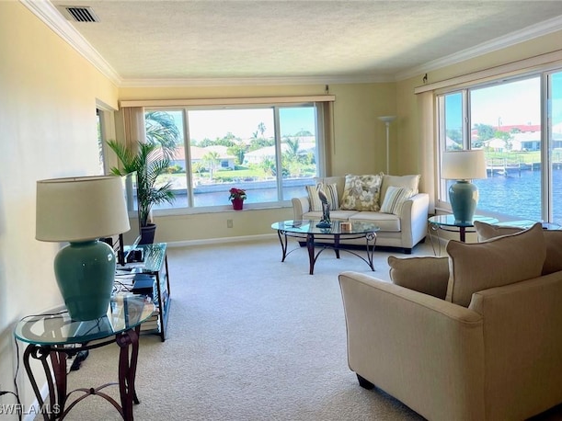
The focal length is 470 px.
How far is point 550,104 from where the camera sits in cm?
443

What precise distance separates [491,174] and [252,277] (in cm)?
297

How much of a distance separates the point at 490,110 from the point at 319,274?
2.69m

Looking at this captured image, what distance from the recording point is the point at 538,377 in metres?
2.06

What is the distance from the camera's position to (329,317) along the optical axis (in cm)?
363

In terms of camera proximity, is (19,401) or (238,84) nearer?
(19,401)

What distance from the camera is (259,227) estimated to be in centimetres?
691

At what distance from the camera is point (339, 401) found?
7.94ft

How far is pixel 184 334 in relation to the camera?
3.44 metres

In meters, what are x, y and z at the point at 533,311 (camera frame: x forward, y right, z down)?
(2.00, 1.08, 0.43)

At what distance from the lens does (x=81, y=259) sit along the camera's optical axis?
219cm

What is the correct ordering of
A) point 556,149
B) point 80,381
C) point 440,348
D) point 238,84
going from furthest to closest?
point 238,84 → point 556,149 → point 80,381 → point 440,348

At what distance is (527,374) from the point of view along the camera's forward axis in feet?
6.62

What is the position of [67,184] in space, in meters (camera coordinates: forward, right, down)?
(2.11, -0.96, -0.12)

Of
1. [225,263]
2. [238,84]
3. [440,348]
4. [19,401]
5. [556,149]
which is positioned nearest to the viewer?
[440,348]

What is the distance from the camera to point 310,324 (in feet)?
11.5

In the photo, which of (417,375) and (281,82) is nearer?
(417,375)

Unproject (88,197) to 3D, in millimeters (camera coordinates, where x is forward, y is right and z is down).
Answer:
(2146, -880, -61)

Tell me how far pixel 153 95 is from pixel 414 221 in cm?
389

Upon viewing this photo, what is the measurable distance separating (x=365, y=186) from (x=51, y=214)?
185 inches

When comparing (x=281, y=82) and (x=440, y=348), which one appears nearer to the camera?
(x=440, y=348)

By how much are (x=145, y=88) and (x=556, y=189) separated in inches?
202

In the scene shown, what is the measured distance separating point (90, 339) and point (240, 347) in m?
1.32
